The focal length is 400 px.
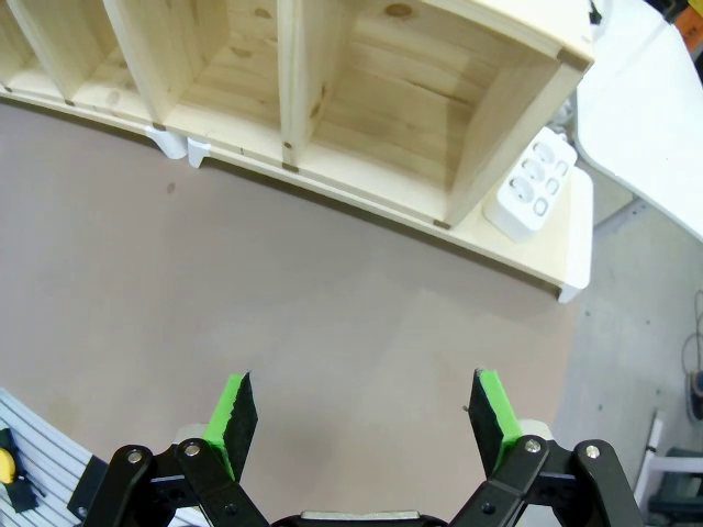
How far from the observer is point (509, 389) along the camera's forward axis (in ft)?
1.529

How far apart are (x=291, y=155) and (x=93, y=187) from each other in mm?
305

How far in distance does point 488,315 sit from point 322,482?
0.291 m

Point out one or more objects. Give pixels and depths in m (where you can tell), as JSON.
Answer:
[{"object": "shelf", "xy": [331, 66]}, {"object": "power strip", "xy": [532, 198], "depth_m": 0.448}]

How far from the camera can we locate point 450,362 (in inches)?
18.41

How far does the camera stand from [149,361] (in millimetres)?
421

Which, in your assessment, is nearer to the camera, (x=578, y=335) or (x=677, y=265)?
(x=578, y=335)

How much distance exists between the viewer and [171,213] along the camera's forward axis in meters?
0.480

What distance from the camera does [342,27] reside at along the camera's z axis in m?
0.375

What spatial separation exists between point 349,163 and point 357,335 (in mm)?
203

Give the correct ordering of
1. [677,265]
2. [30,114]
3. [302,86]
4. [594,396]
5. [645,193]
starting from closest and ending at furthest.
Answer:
[302,86] < [30,114] < [645,193] < [594,396] < [677,265]

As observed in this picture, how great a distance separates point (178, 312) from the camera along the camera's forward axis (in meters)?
0.444

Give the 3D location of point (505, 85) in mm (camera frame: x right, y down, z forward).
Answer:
(153, -186, 345)

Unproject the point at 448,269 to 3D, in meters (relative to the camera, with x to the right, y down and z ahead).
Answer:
(0.125, -0.003, 0.504)

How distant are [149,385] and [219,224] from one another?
21.8 centimetres

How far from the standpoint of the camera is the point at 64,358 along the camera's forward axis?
0.402 m

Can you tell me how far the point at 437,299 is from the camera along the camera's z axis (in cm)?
49.0

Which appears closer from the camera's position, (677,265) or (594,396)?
(594,396)
